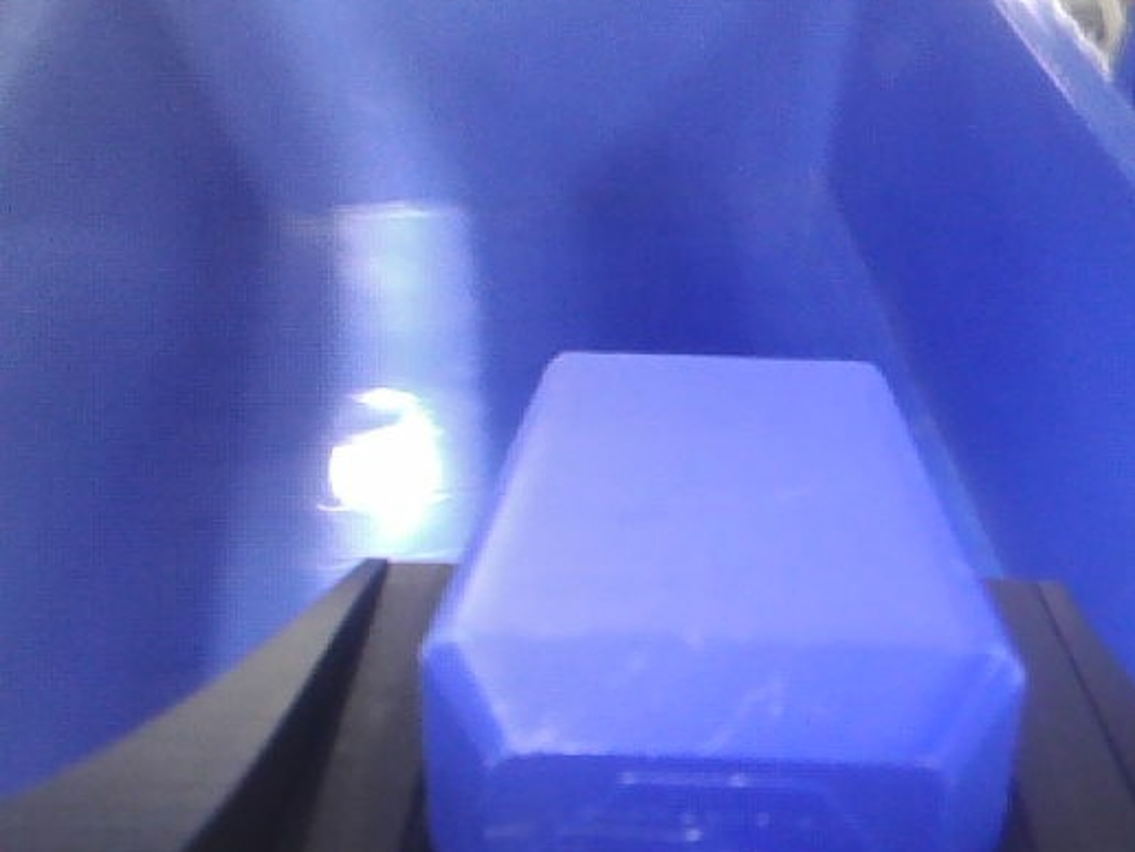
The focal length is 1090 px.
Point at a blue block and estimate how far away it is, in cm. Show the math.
Location: (726, 674)
Endpoints: (425, 671), (1019, 671)
Apparent span = 1019 − 425 = 594 px
True span ≈ 4.1 cm
Distance = focal length × true span / apparent span = 1090 × 4.1 / 594 = 7.5 cm
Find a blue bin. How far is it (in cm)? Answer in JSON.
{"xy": [331, 179], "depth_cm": 51.9}
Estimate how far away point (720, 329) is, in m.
0.497
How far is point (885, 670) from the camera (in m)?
0.076
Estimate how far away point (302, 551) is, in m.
0.404
